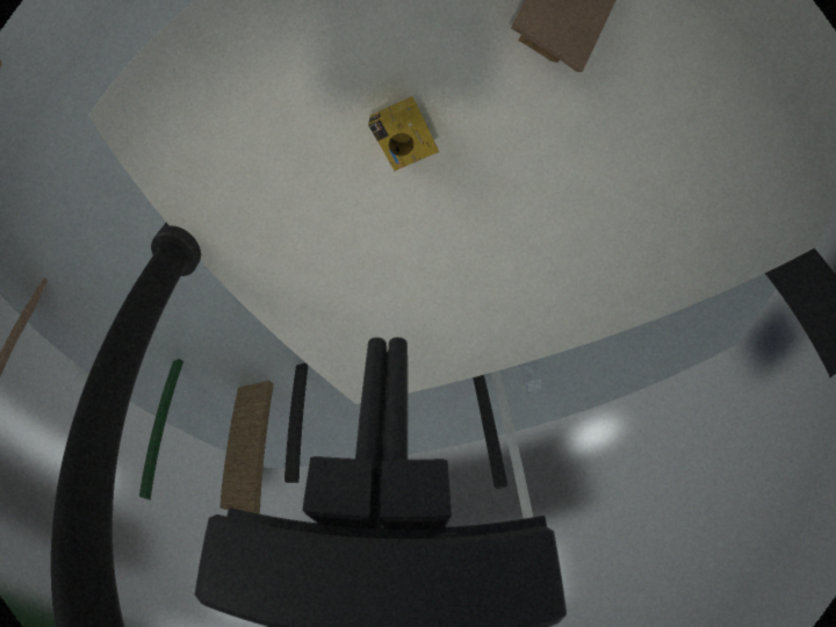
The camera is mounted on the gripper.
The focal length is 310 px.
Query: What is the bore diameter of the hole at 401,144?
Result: Around 2.6 centimeters
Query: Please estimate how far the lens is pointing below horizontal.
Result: Around 41°
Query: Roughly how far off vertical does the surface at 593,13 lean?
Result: Around 80°
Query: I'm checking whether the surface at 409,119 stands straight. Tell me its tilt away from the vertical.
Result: Around 90°
